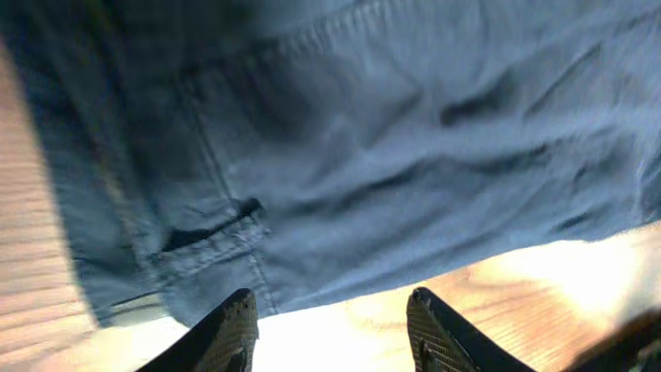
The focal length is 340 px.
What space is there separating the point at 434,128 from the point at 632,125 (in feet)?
0.682

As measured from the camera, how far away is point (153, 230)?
155 mm

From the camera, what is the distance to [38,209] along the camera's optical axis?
13.5 cm

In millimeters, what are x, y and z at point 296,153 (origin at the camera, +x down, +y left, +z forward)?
(-17, 19, 175)

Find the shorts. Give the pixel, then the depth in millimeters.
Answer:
(392, 145), 195 millimeters

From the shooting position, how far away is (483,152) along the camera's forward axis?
8.95 inches

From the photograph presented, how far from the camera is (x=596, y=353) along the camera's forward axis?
0.374m

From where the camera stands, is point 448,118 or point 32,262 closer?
point 32,262

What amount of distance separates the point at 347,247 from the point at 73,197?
134 millimetres

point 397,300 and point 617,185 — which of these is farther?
point 617,185

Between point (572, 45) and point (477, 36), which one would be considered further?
point (572, 45)

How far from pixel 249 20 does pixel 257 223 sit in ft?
0.321

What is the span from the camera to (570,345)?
34.5 centimetres

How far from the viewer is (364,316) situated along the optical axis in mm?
219

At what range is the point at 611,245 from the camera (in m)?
0.339

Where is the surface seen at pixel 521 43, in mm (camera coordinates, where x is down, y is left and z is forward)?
(-95, -125, 221)

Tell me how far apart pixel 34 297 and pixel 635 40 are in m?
0.419

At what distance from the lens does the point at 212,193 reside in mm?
163
